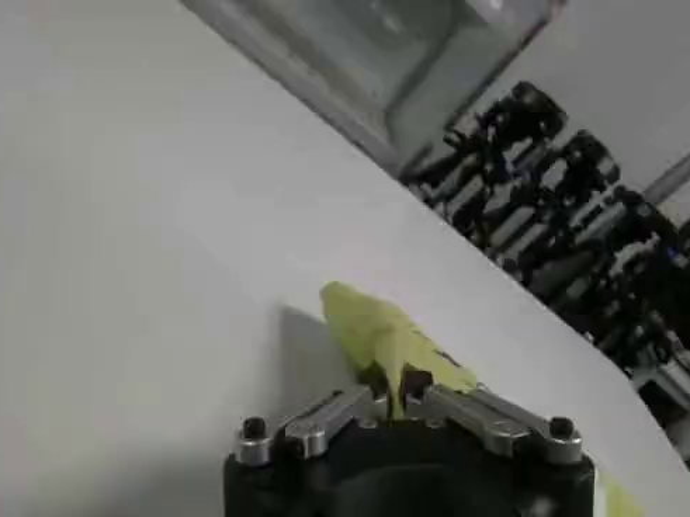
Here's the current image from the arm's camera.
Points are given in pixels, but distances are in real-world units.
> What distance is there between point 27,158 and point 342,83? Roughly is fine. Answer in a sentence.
Between point 27,158 and point 342,83, the distance is 107 cm.
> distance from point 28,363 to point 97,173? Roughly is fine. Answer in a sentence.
Between point 28,363 and point 97,173, the distance is 12 cm.
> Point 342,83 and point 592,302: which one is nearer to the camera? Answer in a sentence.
Of point 342,83 and point 592,302, the camera is closer to point 342,83.
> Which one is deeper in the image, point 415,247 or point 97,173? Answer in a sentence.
Comparing point 97,173 with point 415,247, the object at greater depth is point 415,247.
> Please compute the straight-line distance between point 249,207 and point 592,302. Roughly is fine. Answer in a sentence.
Taking depth into account, point 249,207 and point 592,302 are 146 cm apart.
